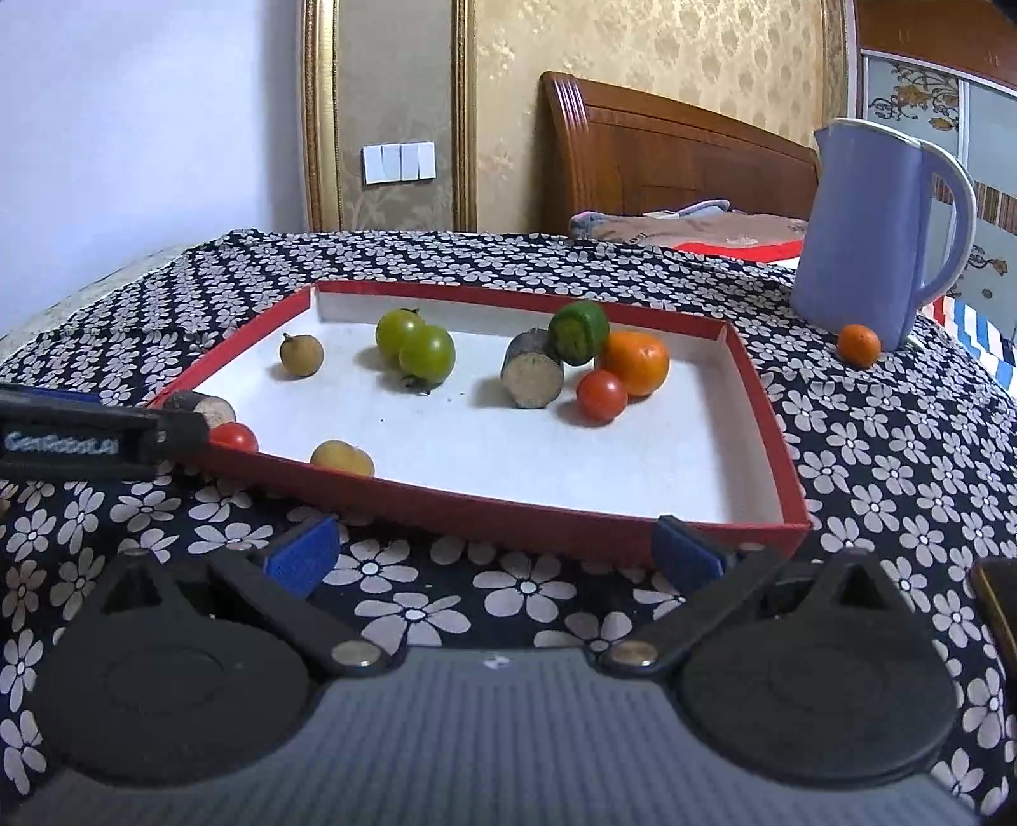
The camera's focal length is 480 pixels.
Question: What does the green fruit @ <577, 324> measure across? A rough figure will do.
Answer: 4 centimetres.

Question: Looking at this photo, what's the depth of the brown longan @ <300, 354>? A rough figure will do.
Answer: 29 centimetres.

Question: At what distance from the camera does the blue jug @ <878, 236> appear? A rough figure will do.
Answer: 33 centimetres.

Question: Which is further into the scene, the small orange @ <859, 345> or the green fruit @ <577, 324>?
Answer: The small orange.

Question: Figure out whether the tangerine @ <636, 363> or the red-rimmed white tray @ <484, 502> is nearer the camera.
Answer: The red-rimmed white tray.

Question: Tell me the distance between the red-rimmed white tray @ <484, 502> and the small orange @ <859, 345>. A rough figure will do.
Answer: 37 centimetres.

